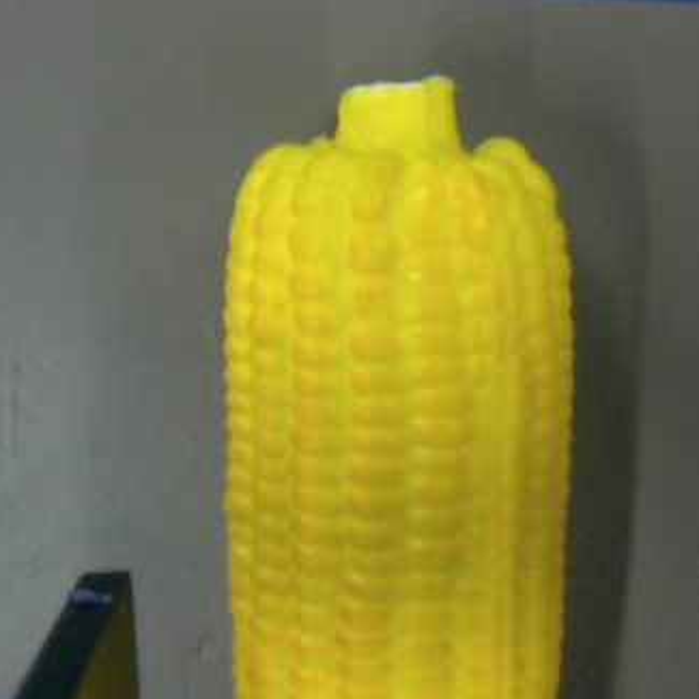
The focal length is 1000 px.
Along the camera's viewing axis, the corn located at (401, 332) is 5.1 inches out.
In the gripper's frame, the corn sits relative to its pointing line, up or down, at 1.9 inches up.
